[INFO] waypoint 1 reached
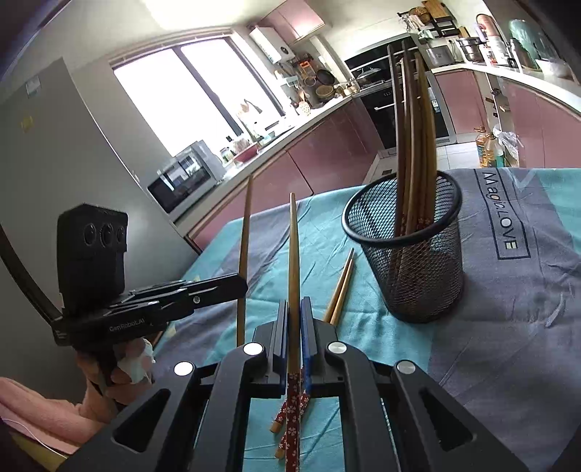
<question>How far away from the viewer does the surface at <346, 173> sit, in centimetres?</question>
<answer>155 centimeters</answer>
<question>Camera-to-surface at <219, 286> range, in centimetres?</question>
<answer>15 centimeters</answer>
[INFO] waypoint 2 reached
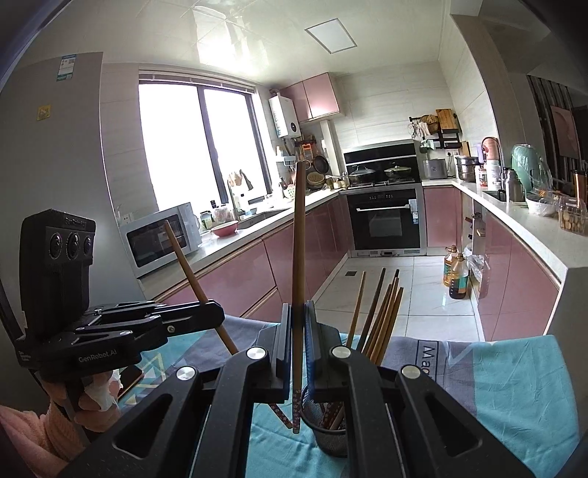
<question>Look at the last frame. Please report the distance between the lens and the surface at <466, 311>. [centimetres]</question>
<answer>117 centimeters</answer>
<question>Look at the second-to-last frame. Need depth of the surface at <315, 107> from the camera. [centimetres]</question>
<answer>204 centimeters</answer>
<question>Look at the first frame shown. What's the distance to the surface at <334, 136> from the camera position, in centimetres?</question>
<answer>149 centimeters</answer>
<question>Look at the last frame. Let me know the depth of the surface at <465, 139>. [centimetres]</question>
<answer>163 centimeters</answer>
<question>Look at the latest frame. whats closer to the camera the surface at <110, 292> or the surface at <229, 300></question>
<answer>The surface at <110, 292></answer>
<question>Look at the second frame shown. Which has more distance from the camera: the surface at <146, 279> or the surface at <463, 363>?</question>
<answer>The surface at <146, 279></answer>
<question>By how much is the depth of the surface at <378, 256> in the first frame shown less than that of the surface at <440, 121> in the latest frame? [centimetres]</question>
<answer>161 centimeters</answer>
